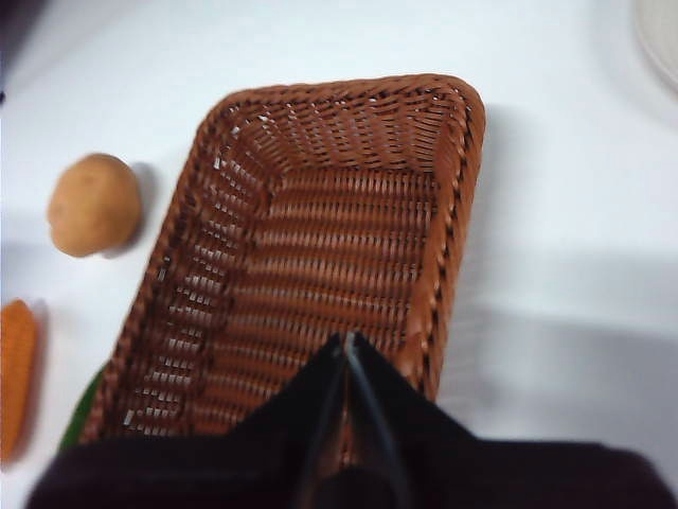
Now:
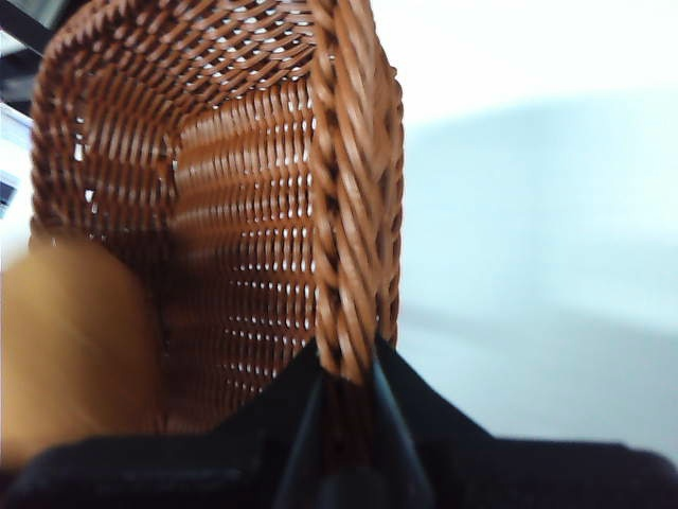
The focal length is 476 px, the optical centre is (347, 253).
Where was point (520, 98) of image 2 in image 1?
[308, 66]
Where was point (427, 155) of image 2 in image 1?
hidden
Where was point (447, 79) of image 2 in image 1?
[256, 52]
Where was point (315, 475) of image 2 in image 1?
on the gripper
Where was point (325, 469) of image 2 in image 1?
on the gripper
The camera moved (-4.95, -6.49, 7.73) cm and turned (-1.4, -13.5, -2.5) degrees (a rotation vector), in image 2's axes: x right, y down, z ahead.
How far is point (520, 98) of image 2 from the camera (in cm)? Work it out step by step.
Match in image 1: (308, 66)
Lens distortion: small
With the camera's turn undone = (308, 66) rotated by (1.4, 13.5, 2.5) degrees = (430, 51)
Parallax in x = 430 − 520 = -90 px
Pixels from centre = 430 − 347 = 83 px
Depth = (focal length × move right − pixels from centre × move ahead) ÷ parallax = (476 × (-4.95) − 83 × 7.73) ÷ (-90) = (-2356.2 − 641.59) ÷ (-90) = -2997.79 ÷ (-90) = 33.3 cm
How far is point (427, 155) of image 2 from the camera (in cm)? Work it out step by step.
Match in image 1: hidden, so can't triangulate
Estimated depth ≈ 36.0 cm
